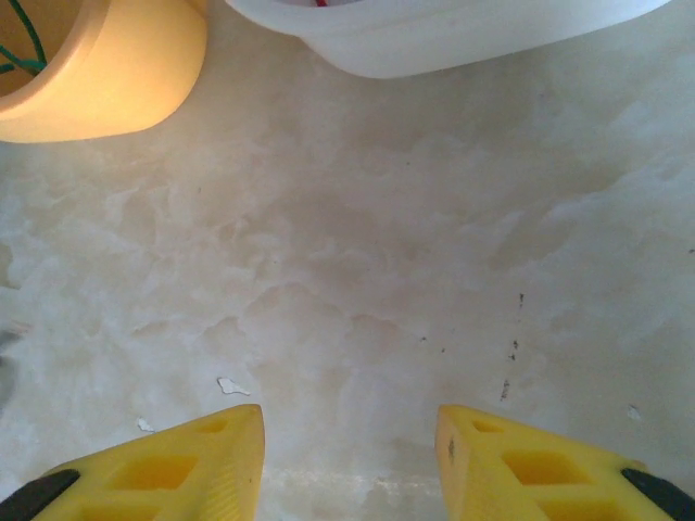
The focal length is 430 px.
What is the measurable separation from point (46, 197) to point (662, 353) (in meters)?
0.28

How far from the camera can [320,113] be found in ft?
0.56

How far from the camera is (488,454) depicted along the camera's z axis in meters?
0.07

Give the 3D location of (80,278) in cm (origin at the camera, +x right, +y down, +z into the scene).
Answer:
(-13.4, 0.7, 21.3)

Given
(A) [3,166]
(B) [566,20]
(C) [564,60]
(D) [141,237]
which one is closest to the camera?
(B) [566,20]

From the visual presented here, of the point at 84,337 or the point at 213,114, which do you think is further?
the point at 84,337

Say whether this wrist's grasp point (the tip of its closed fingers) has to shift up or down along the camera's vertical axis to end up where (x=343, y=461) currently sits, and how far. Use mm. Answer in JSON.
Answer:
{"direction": "down", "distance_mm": 43}

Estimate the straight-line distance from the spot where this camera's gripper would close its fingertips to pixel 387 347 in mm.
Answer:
72

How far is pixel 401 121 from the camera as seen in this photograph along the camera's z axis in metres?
0.16

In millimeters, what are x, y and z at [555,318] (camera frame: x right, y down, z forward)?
(71, 18, 145)

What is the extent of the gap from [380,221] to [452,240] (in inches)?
1.10

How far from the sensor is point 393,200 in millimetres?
162

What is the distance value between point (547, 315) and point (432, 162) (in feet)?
0.22

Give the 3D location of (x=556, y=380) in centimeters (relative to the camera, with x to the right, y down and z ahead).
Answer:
(7.2, 4.0, 14.6)

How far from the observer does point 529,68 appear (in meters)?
0.15

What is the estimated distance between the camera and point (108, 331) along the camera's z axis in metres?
0.21

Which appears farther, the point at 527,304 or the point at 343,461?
the point at 343,461

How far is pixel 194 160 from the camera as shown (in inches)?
7.48

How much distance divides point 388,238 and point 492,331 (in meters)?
0.05

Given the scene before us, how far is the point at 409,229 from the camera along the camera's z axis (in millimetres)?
161

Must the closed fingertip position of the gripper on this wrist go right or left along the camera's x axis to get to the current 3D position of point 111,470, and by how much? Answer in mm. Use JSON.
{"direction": "left", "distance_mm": 36}

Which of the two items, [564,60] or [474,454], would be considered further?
[564,60]

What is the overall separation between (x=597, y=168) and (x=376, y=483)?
0.14 meters

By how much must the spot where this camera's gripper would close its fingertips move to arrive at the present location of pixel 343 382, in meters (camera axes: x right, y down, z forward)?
(-0.002, 0.011, 0.076)

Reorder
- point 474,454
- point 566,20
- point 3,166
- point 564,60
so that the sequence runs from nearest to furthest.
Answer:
1. point 474,454
2. point 566,20
3. point 564,60
4. point 3,166

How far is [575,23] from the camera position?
12.4 centimetres

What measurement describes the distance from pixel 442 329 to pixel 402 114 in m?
0.08
